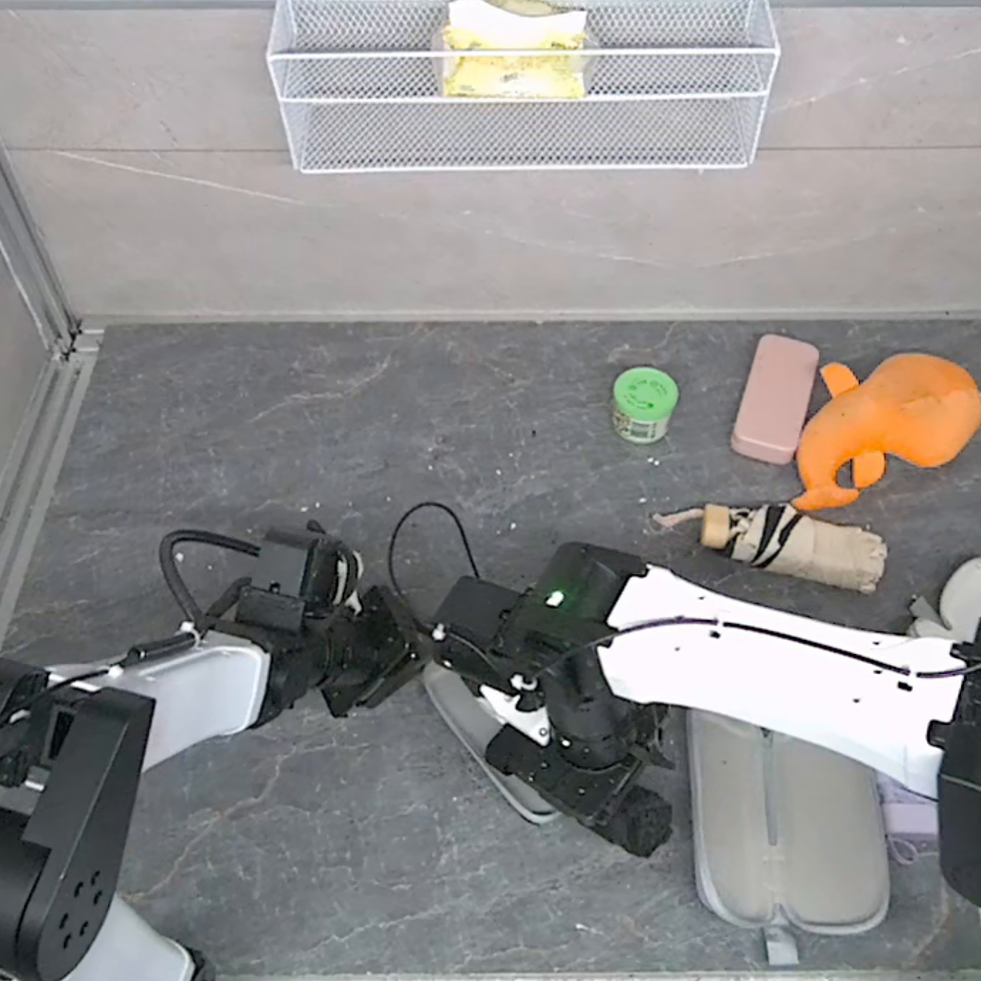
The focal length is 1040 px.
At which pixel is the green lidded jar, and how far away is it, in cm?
(646, 397), 110.2 cm
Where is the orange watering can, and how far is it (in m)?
(924, 408), 1.056 m
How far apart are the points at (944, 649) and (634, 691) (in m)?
0.16
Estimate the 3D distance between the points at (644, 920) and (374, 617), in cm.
32.0
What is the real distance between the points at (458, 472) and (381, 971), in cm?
47.7
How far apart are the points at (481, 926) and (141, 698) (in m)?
0.43
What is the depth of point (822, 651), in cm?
51.7
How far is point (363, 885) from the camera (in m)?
0.84
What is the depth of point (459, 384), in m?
1.18
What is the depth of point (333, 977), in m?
0.79
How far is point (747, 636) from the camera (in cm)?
53.9
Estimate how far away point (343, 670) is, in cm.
81.3
